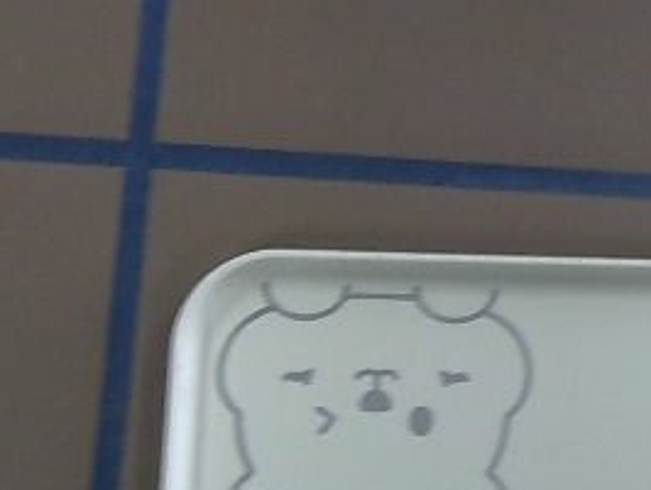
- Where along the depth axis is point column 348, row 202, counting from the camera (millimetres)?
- 422 mm
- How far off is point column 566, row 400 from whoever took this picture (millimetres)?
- 416 mm
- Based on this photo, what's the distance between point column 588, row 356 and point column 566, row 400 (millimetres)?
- 18 mm
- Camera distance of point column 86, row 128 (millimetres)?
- 424 mm
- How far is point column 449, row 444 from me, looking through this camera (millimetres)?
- 415 mm
